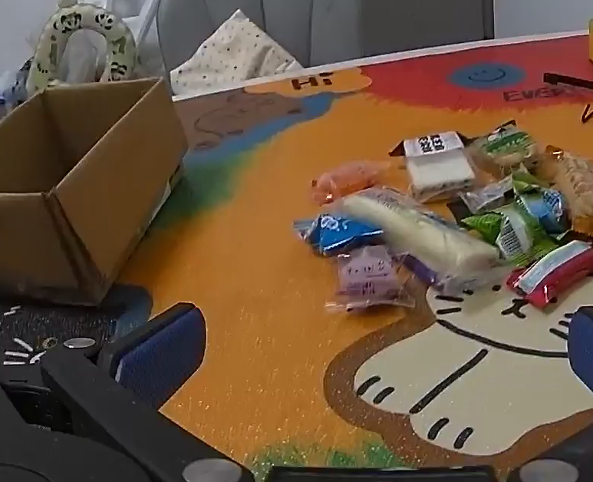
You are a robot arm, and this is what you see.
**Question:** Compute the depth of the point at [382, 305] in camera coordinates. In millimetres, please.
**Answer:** About 368 millimetres from the camera.

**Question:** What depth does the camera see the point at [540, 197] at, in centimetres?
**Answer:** Its depth is about 38.5 centimetres.

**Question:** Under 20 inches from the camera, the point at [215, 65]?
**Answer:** no

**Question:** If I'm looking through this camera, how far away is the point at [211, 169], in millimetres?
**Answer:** Approximately 571 millimetres.

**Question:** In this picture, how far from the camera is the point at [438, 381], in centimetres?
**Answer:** Looks like 31.0 centimetres.

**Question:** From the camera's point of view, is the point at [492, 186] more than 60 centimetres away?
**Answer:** no

